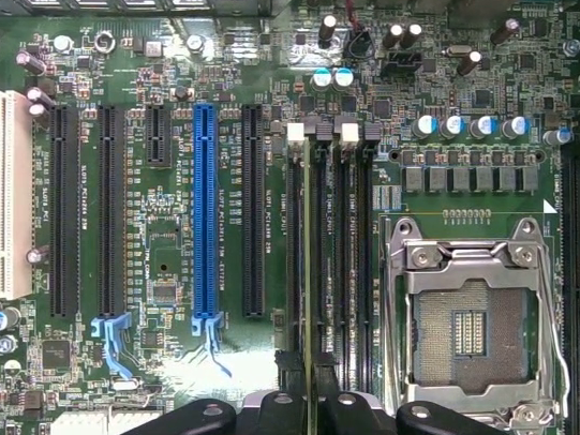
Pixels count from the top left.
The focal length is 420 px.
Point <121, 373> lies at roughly 169 millimeters from the camera.
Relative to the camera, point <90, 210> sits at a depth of 183 millimeters.
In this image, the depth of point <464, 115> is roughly 190 millimeters.
